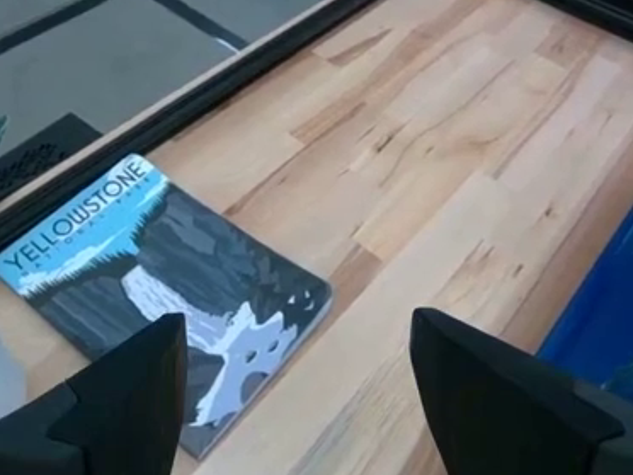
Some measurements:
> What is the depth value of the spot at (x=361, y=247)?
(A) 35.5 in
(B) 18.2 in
(B)
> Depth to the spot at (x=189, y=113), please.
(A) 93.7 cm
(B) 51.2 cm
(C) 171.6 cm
(B)
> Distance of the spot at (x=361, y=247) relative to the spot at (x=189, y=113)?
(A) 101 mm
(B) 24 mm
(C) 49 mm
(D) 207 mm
(D)
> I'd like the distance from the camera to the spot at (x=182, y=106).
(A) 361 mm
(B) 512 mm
(B)
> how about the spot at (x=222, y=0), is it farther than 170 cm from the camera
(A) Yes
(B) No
(A)
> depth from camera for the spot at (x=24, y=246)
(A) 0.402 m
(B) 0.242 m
(A)
